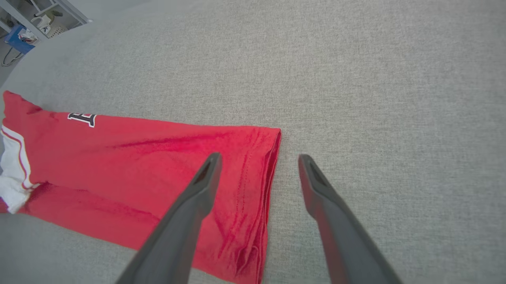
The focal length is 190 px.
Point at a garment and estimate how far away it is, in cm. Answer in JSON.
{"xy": [236, 221], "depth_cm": 16.2}
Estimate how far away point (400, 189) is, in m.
0.137
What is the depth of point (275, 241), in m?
0.153
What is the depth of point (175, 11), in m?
0.300
